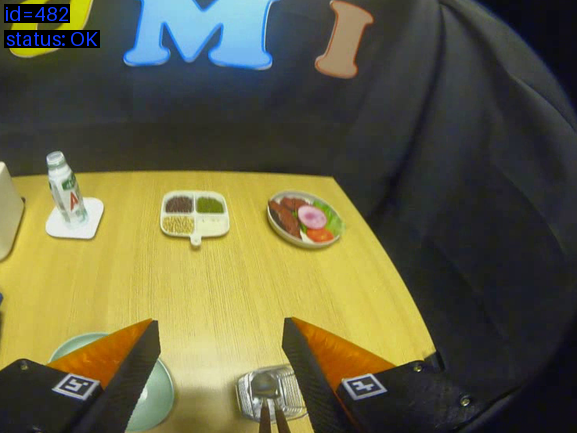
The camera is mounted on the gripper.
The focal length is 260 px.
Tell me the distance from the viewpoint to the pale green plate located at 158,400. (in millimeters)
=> 227
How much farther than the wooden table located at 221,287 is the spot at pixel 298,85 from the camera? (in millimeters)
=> 134
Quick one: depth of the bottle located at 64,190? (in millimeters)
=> 332
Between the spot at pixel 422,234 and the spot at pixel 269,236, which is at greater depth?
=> spot at pixel 422,234
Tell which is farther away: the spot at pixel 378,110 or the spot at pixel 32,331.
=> spot at pixel 378,110
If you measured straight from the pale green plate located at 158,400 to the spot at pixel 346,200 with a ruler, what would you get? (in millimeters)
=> 819
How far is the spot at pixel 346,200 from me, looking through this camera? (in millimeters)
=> 873
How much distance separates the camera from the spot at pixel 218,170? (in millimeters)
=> 709
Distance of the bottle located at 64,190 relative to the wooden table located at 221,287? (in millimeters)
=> 368
